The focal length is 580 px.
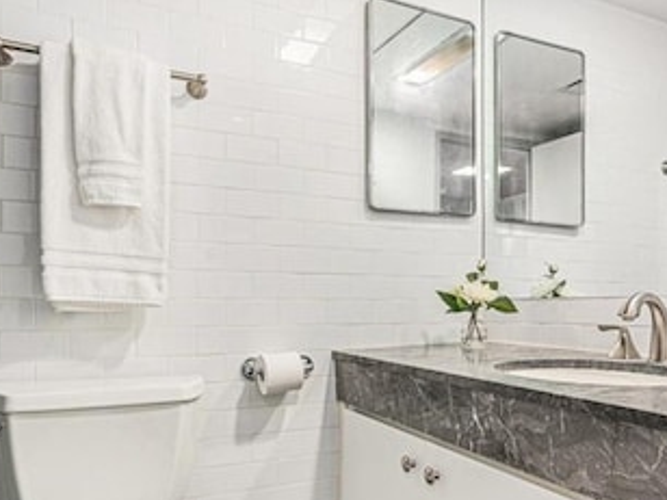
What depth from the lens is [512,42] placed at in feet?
7.10

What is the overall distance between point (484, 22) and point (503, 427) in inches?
66.8

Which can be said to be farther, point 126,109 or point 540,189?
point 540,189

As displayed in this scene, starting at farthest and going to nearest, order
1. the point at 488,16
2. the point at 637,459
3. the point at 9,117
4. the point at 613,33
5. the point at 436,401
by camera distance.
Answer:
the point at 488,16
the point at 613,33
the point at 9,117
the point at 436,401
the point at 637,459

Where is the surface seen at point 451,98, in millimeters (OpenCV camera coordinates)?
(433, -541, 2159)

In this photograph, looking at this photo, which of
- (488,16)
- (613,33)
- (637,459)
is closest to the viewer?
(637,459)

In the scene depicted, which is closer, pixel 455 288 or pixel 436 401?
pixel 436 401

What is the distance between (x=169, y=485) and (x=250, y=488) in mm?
380

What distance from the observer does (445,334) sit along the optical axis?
6.71 ft

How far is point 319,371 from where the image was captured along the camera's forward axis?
1823 mm

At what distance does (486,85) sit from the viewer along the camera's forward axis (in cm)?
222

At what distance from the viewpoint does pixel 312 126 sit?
6.25ft

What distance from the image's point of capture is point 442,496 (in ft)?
4.04

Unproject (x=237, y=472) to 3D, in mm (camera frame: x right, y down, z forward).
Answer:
(-287, 672, 1693)

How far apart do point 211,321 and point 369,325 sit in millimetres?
525

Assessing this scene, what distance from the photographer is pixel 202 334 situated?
5.52 feet

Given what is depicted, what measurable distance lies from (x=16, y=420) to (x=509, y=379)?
1066 mm

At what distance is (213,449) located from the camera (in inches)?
65.7

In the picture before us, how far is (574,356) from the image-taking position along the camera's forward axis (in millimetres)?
1677

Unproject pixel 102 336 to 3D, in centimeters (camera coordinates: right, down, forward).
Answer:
(-62, 24, 156)

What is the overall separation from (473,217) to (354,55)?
2.31ft

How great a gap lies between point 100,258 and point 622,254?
1.46m

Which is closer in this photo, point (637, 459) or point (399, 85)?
point (637, 459)
